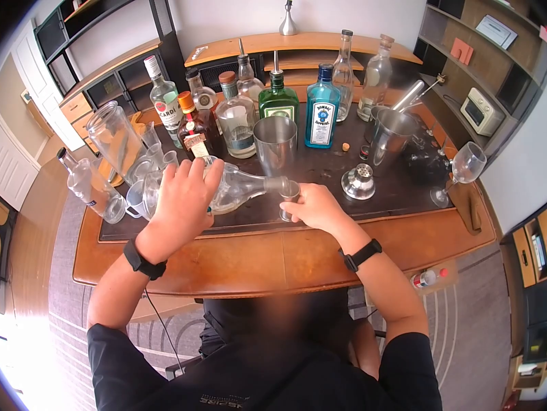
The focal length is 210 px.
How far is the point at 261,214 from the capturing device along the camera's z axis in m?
0.471

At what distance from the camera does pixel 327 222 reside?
34.1cm

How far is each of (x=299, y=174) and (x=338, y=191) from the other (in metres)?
0.106

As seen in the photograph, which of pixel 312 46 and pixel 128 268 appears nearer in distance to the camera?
pixel 128 268

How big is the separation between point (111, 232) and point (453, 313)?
5.689 feet

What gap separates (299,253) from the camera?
41.2 cm

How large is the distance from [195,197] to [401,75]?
1.888 metres

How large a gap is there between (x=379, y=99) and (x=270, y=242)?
52.2 cm

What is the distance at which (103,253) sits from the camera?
44.0 cm

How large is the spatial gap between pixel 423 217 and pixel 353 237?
10.48 inches

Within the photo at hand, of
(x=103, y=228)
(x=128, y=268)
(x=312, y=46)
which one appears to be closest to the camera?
(x=128, y=268)

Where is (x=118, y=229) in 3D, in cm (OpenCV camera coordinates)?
(-44.7, 6.7, 48.0)

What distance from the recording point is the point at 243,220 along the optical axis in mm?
463

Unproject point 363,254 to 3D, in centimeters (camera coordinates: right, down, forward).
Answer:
(14.9, 8.0, 31.9)

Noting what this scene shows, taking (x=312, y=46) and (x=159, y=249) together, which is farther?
(x=312, y=46)

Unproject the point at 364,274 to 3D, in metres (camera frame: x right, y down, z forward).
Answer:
(0.150, 0.114, 0.314)

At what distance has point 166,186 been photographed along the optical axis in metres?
0.264

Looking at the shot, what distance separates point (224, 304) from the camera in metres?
0.529

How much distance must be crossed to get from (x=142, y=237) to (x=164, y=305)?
2.416ft

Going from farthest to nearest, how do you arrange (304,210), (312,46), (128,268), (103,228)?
(312,46) → (103,228) → (304,210) → (128,268)

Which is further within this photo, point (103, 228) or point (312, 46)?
point (312, 46)

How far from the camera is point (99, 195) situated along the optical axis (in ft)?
1.484

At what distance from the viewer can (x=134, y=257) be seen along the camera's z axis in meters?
0.227
